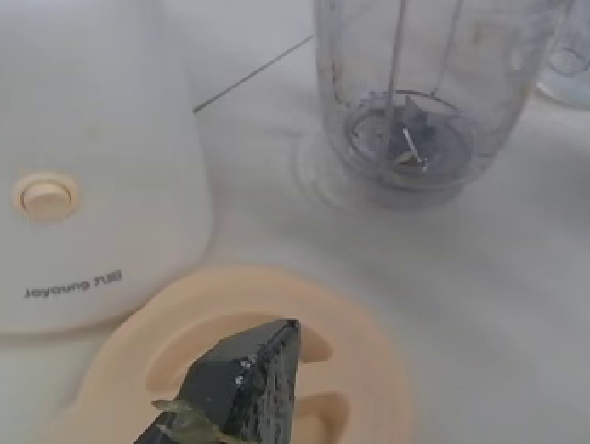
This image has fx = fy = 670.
Is pixel (x=182, y=116) more than 10cm from where the picture was taken?
[A] No [B] Yes
=> [B] Yes
From where this photo was taken, how far away is pixel (x=264, y=55)?
[A] 16.1cm [B] 27.2cm [C] 45.8cm
=> [C] 45.8cm
Depth of pixel (x=393, y=225) from the viewer?
[A] 169.1cm [B] 35.6cm [C] 368.7cm [D] 77.6cm
=> [B] 35.6cm
Estimate the camera's range to pixel (x=60, y=89).
[A] 22.6cm [B] 39.4cm
=> [A] 22.6cm
Distance from camera: which is greater, pixel (x=118, y=284) or pixel (x=55, y=160)?
[A] pixel (x=118, y=284) [B] pixel (x=55, y=160)
=> [A] pixel (x=118, y=284)
Estimate the camera's range to pixel (x=119, y=380).
[A] 15.1cm [B] 25.4cm
=> [B] 25.4cm
Any idea how far pixel (x=60, y=89) is from pixel (x=119, y=380)?
[A] 10.4cm [B] 16.3cm
=> [A] 10.4cm
